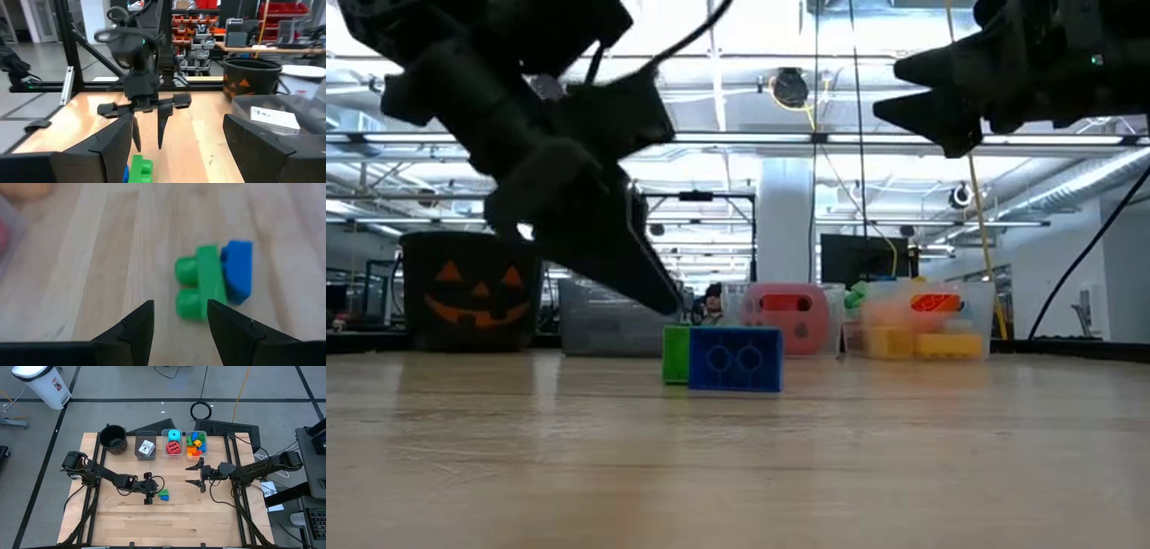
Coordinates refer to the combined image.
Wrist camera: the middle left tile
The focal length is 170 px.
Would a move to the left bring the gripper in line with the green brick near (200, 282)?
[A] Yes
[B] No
B
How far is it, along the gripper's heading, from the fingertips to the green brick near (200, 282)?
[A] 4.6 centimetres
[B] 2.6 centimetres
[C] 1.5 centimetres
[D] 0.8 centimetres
B
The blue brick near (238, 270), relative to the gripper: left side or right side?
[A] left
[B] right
B
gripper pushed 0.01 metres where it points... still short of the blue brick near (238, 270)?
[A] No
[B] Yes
B
